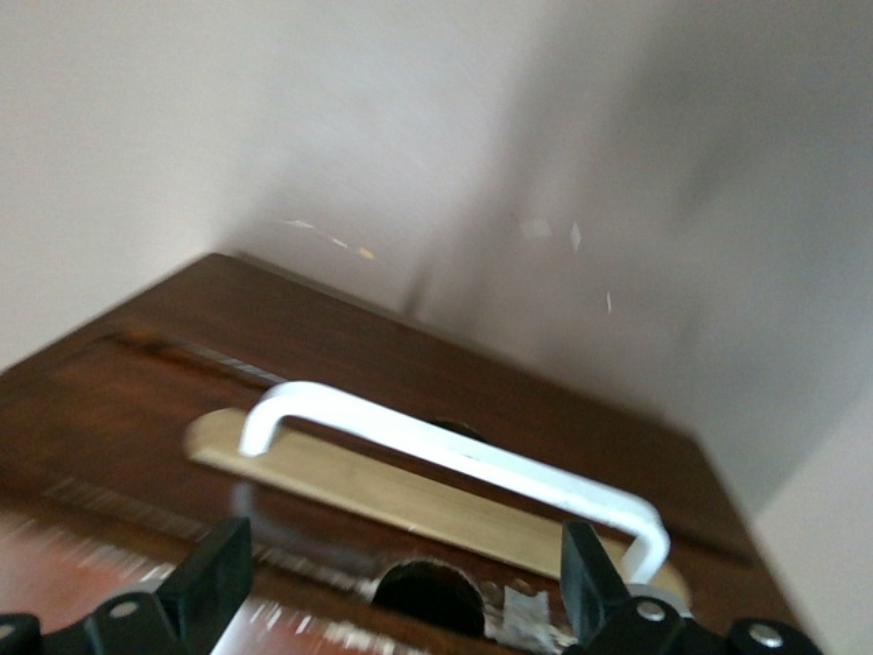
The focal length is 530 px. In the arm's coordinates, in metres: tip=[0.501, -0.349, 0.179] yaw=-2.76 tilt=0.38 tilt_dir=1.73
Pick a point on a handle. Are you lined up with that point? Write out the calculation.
Handle: at (314, 401)
Where the gripper would land: (449, 299)
Gap right in the image ~ -0.037 m
Gap up in the image ~ 0.027 m, after correcting for the viewing angle (in raw pixels, the point is below the landing spot)
Image right, in the arm's axes = (cos(yaw), sin(yaw)) = (cos(-2.76), sin(-2.76)) = (-0.928, -0.372)
Image up, in the arm's axes = (-sin(yaw), cos(yaw)) = (0.372, -0.928)
Move = gap right * image right + gap up * image up = -0.037 * (-0.928, -0.372) + 0.027 * (0.372, -0.928) = (0.044, -0.011) m
New position = tip + move = (0.501, -0.349) + (0.044, -0.011) = (0.545, -0.360) m
Distance to move = sqrt(0.044**2 + (-0.011)**2) = 0.045 m
Lined up (within 0.02 m)? 0.045 >= 0.02, so no
